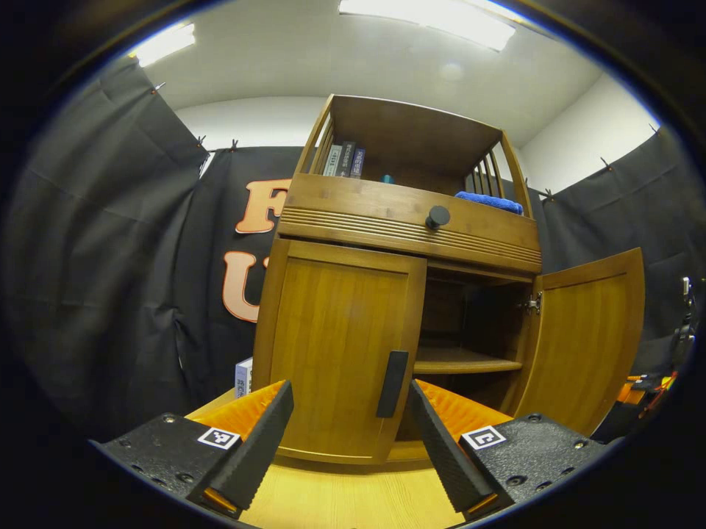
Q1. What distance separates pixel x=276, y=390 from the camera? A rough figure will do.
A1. Approx. 13 centimeters.

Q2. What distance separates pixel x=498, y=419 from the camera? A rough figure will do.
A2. Approx. 7 centimeters.

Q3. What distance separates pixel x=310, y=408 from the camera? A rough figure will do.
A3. Approx. 35 centimeters.

